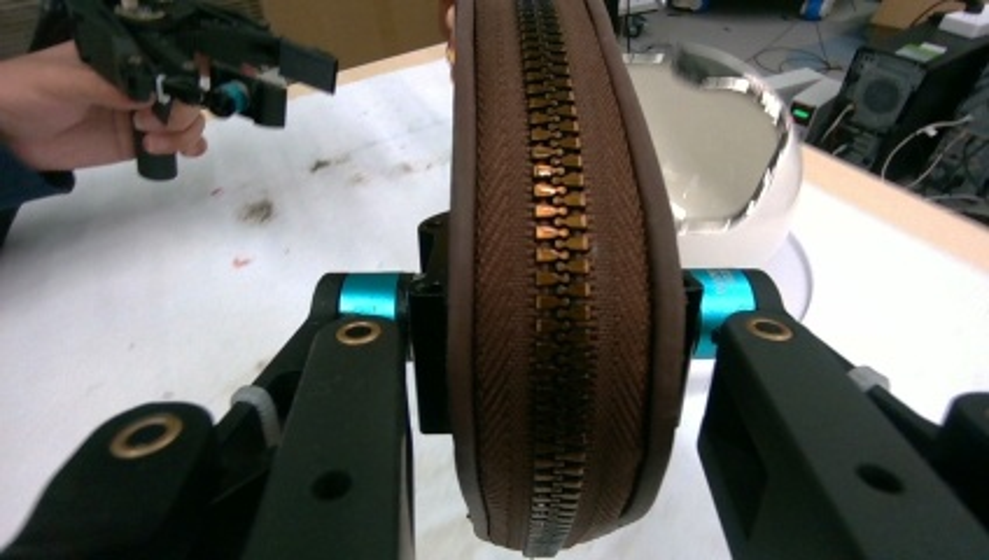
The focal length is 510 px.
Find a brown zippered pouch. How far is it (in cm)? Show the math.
Location: (567, 304)
Opposite edges: (449, 278), (679, 278)
Span in the image = 679 - 449 = 230 px
Actual span ≈ 3.3 cm
Depth = focal length · actual span / span in the image = 510 · 3.3 / 230 = 7.3 cm
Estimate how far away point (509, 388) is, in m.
0.07
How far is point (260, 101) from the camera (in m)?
0.27
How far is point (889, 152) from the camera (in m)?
1.27
